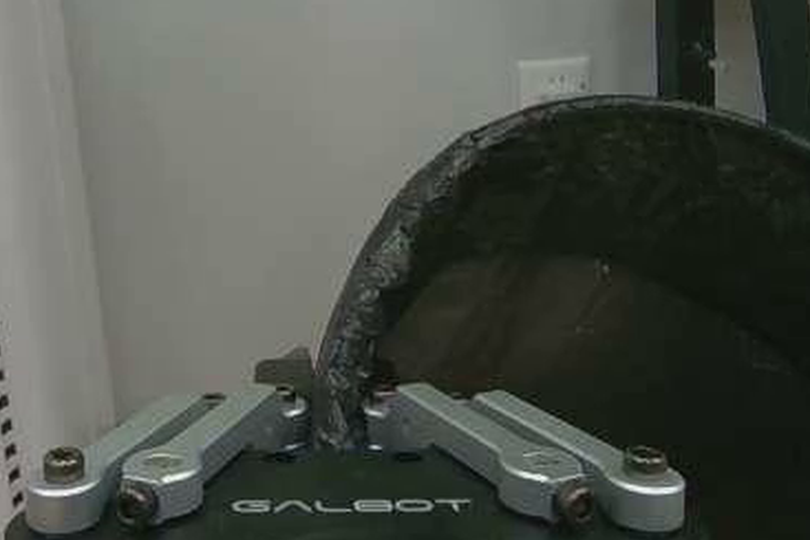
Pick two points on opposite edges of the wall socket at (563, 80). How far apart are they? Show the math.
Real size: about 8.0 cm
Opposite edges: (520, 84), (590, 78)
Size in the image = sqrt((590 - 520)^2 + (84 - 78)^2) = 70 px
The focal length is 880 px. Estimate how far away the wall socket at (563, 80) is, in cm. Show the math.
Distance from the camera = focal length * real size / size in the image = 880 * 8.0 / 70 = 100.6 cm
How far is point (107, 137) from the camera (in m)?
0.928
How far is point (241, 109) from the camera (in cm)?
94.2
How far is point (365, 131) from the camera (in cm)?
96.3
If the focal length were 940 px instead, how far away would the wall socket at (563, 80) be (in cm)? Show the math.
Distance from the camera = focal length * real size / size in the image = 940 * 8.0 / 70 = 107.4 cm
